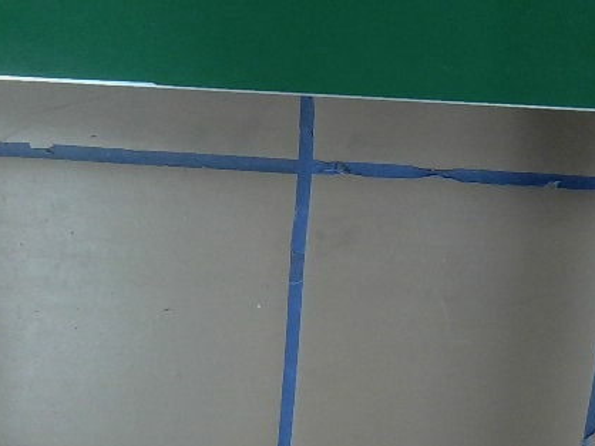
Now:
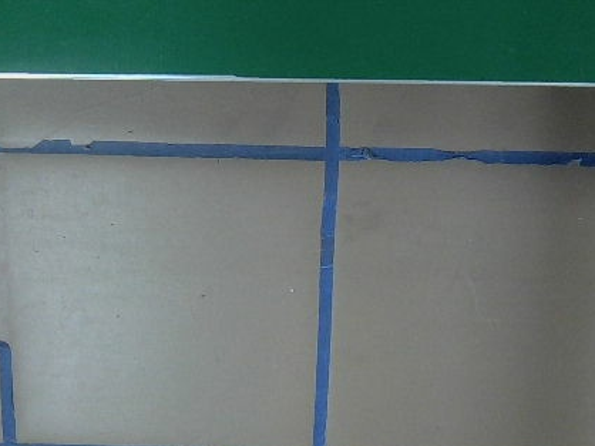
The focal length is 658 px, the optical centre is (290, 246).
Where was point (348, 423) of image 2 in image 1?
[313, 443]
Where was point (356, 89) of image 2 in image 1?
[332, 102]
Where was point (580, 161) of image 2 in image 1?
[557, 183]
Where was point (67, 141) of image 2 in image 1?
[26, 144]
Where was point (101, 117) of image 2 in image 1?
[63, 120]
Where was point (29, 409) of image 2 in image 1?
out of view
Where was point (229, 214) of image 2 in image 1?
[196, 226]
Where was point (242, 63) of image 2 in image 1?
[212, 73]
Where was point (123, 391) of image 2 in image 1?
[80, 405]
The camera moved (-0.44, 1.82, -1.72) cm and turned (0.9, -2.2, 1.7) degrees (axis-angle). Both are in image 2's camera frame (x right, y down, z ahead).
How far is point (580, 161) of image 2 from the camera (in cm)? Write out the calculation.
Match in image 1: (557, 183)
Lens distortion: small
Without the rotation = (557, 183) rotated by (-0.9, 2.2, -1.7) degrees = (585, 184)
Shift in y = 184 − 161 = 23 px
Pixels from centre = 184 − 246 = -62 px
Depth = (focal length × move down − pixels from centre × move ahead) ÷ shift = (658 × 1.82 − (-62) × (-1.72)) ÷ 23 = (1197.56 − 106.64) ÷ 23 = 1090.92 ÷ 23 = 47.4 cm
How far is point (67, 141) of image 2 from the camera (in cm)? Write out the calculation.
Match in image 1: (26, 144)
Lens distortion: small
Without the rotation = (26, 144) rotated by (-0.9, 2.2, -1.7) degrees = (53, 163)
Shift in y = 163 − 141 = 22 px
Pixels from centre = 163 − 246 = -83 px
Depth = (focal length × move down − pixels from centre × move ahead) ÷ shift = (658 × 1.82 − (-83) × (-1.72)) ÷ 22 = (1197.56 − 142.76) ÷ 22 = 1054.8 ÷ 22 = 47.9 cm
